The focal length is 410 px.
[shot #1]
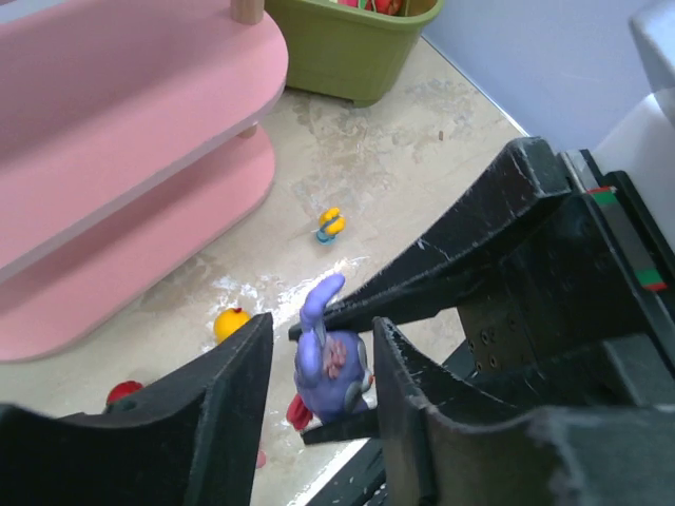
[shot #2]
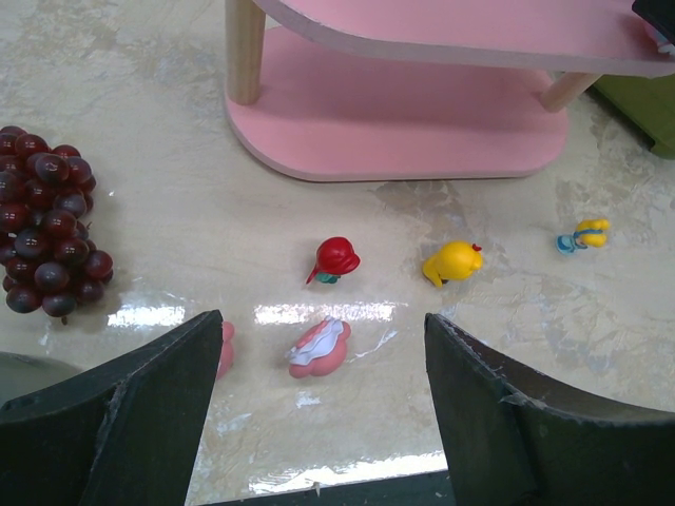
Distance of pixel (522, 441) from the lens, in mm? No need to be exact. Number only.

73

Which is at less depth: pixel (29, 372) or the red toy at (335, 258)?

pixel (29, 372)

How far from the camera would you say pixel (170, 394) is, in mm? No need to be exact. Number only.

101

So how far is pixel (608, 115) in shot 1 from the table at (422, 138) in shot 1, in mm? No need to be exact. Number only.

286

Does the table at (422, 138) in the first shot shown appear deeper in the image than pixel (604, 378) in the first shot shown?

yep

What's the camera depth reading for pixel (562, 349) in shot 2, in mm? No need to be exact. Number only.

425

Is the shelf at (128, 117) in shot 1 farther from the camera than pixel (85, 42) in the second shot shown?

nope

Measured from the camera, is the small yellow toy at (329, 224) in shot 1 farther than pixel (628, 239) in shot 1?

yep

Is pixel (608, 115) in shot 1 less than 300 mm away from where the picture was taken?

nope

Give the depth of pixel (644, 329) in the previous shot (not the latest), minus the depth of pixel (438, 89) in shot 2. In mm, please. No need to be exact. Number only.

-356

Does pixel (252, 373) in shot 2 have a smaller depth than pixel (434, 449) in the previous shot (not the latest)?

nope

